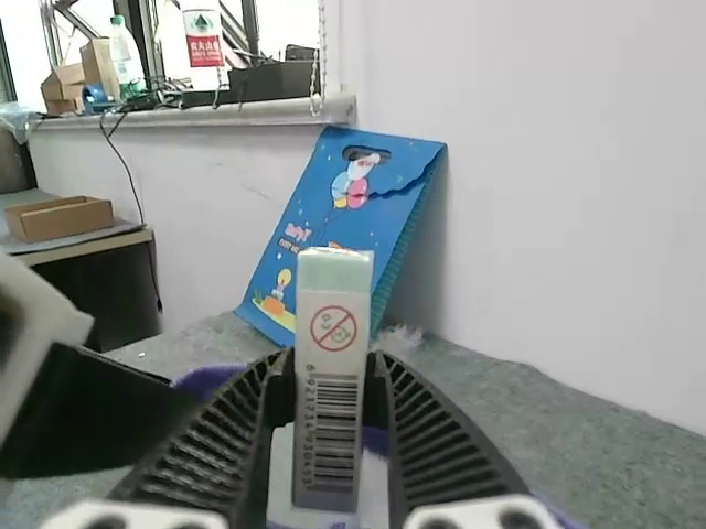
- the spot at x=520, y=198 depth (from camera) (millimeters): 464
- the spot at x=588, y=455 distance from the eraser at x=331, y=424 (millimeters): 340
- line length the spot at x=232, y=439 to the spot at x=546, y=466 (millimeters): 347
- the eraser at x=331, y=424 camera range (millimeters): 115
- distance camera to the spot at x=546, y=466 (millimeters): 374
- camera range to the spot at x=79, y=69 (millimeters): 1234
- closest to lens, the spot at x=327, y=24 or the spot at x=588, y=455: spot at x=588, y=455
